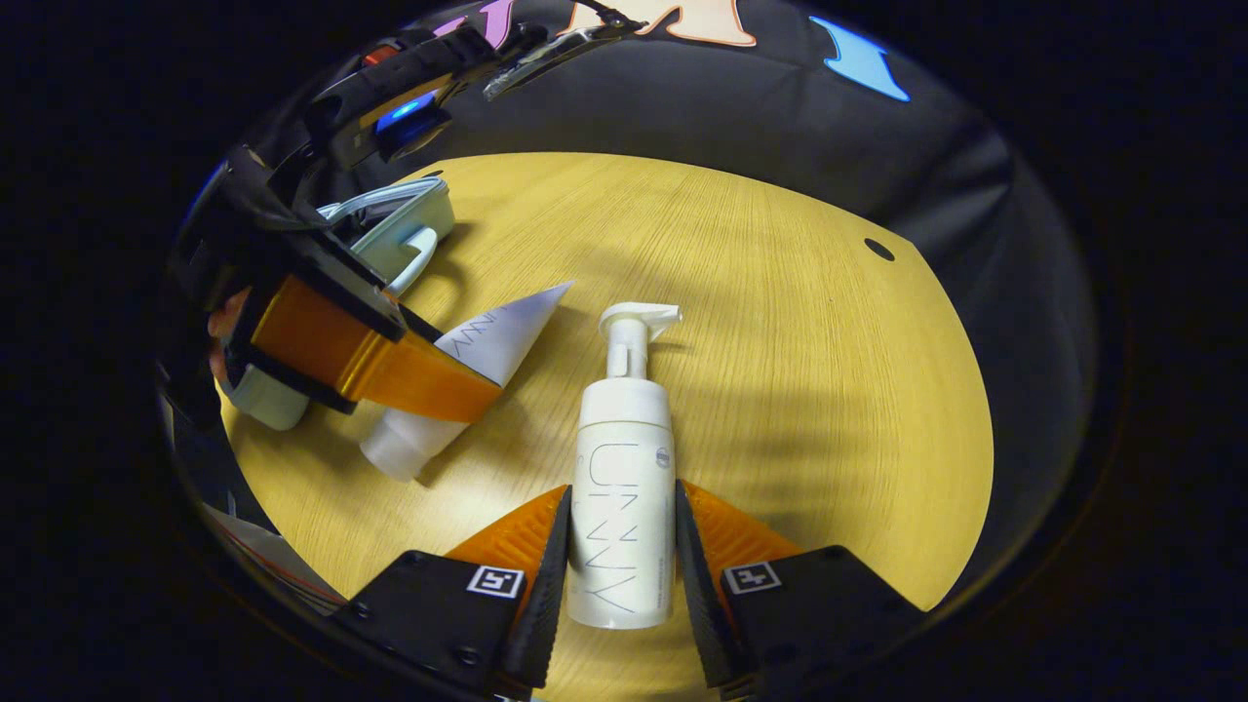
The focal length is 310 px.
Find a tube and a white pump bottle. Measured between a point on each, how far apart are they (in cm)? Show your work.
Tube: at (497, 336), depth ~ 16.1 cm
White pump bottle: at (624, 468), depth ~ 11.7 cm
Offset in the image plane ~ 9.4 cm
Depth offset = 16.1 - 11.7 = 4.4 cm
Total distance = sqrt(offset in the image plane**2 + depth offset**2) = sqrt(9.4**2 + 4.4**2) = 10.4 cm
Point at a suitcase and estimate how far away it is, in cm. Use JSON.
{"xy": [400, 219], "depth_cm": 19.3}
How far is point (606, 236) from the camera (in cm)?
28.2
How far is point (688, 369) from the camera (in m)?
0.19
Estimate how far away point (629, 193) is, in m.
0.35
